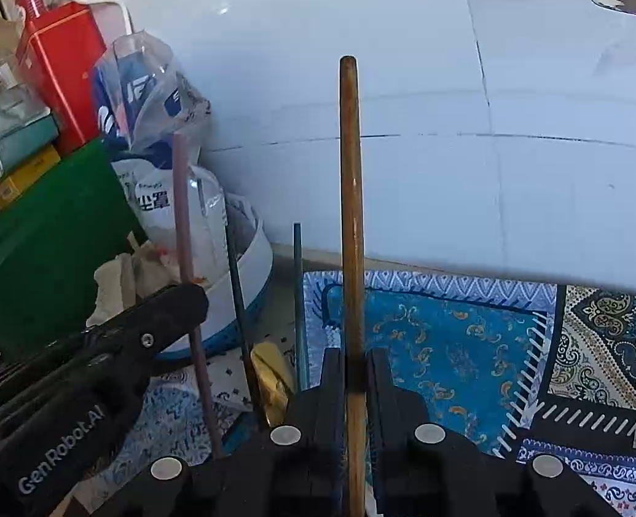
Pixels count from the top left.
The picture puts the surface at (461, 441) at a depth of 7.1 cm.
The distance from the camera to the surface at (243, 84) is 30.6 cm.
Looking at the surface at (82, 158) and the surface at (482, 513), the one further back is the surface at (82, 158).
Looking through the camera, the surface at (313, 350) is about 31.9 cm away.
The Euclidean distance from the surface at (461, 441) to the surface at (82, 158) measures 46.8 cm.
